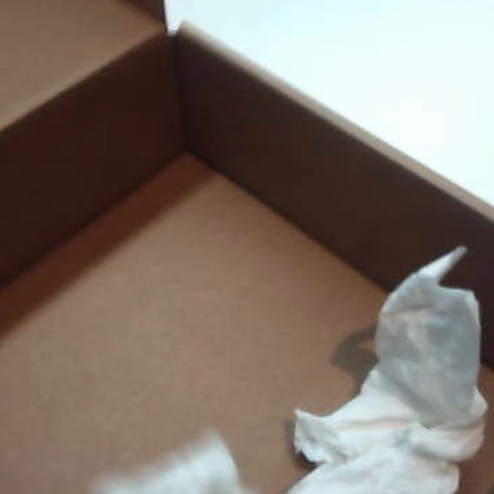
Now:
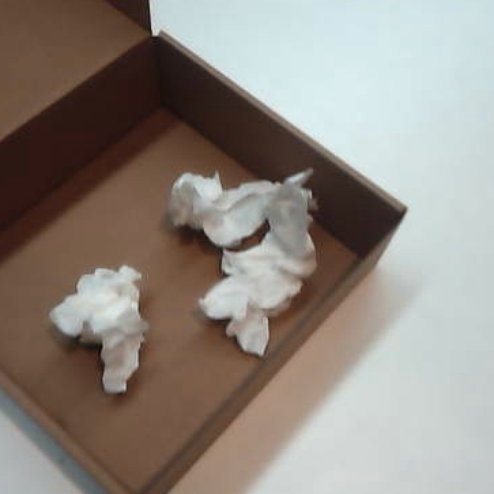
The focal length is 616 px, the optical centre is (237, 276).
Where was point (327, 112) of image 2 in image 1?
[454, 156]
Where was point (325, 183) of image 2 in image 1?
[491, 275]
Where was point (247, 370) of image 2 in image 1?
out of view
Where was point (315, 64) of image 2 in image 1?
[426, 87]
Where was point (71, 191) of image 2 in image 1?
[33, 291]
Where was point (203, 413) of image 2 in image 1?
out of view
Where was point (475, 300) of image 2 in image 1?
out of view
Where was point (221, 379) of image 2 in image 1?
out of view
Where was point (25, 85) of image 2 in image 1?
out of view
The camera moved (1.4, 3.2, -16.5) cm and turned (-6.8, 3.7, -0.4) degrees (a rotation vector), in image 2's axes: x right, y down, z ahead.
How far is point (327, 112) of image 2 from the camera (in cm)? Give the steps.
Same point in image 1: (454, 156)
Lens distortion: small
Corrected for the turn = (454, 156) rotated by (6.8, -3.7, 0.4) degrees = (417, 83)
Parallax in x = 417 − 327 = 90 px
Pixels from centre = 417 − 237 = 180 px
Depth = (focal length × move right − pixels from centre × move ahead) ÷ parallax = (616 × 1.4 − 180 × (-16.5)) ÷ 90 = (862.4 − (-2970)) ÷ 90 = 3832.4 ÷ 90 = 42.6 cm
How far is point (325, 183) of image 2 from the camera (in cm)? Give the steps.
Same point in image 1: (491, 275)
Lens distortion: small
Corrected for the turn = (491, 275) rotated by (6.8, -3.7, 0.4) degrees = (447, 204)
Parallax in x = 447 − 325 = 122 px
Pixels from centre = 447 − 237 = 210 px
Depth = (focal length × move right − pixels from centre × move ahead) ÷ parallax = (616 × 1.4 − 210 × (-16.5)) ÷ 122 = (862.4 − (-3465)) ÷ 122 = 4327.4 ÷ 122 = 35.5 cm
